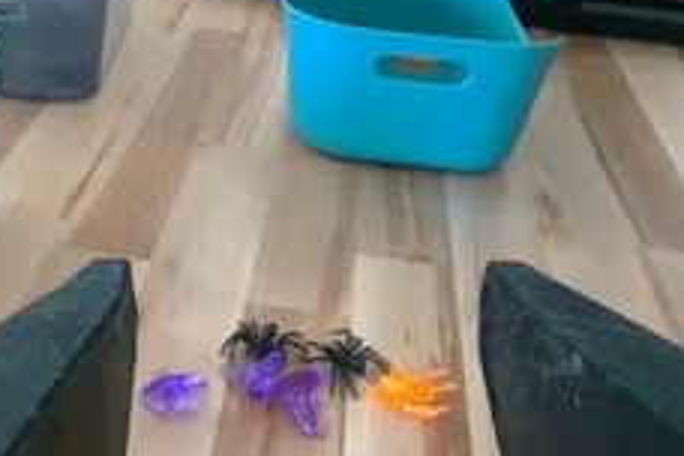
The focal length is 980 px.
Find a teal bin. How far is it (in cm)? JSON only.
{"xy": [418, 64], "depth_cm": 49.9}
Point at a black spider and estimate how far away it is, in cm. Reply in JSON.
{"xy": [346, 355], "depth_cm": 37.2}
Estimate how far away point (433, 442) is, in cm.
33.8
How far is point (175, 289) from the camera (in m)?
0.405
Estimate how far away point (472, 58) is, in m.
0.470
